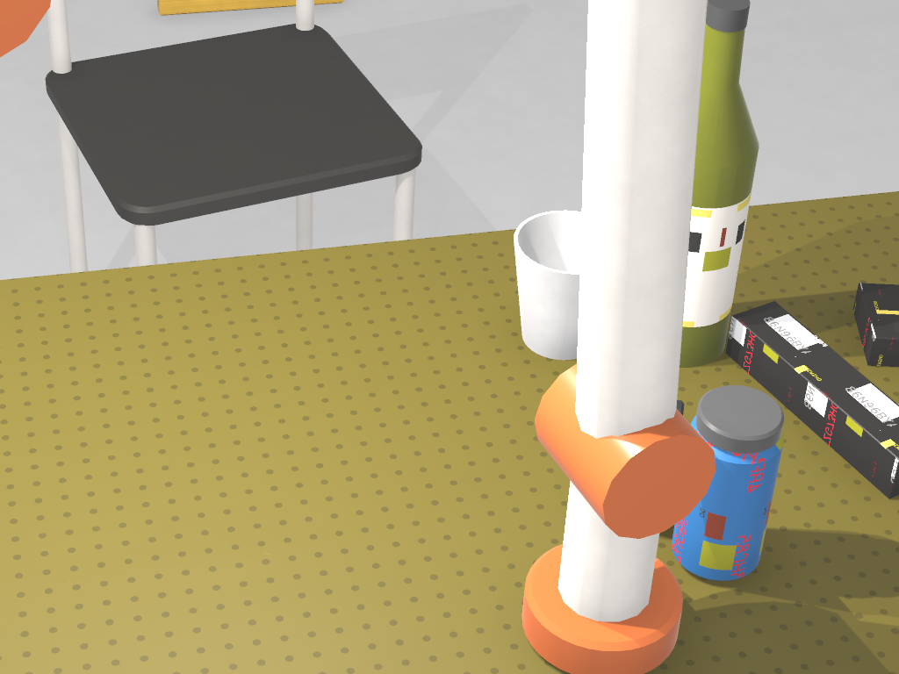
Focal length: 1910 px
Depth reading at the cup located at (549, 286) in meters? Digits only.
1.45
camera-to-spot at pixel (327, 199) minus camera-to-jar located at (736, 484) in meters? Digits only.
2.12
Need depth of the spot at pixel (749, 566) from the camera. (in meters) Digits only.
1.31
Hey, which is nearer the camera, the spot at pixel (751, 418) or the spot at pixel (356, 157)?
spot at pixel (751, 418)
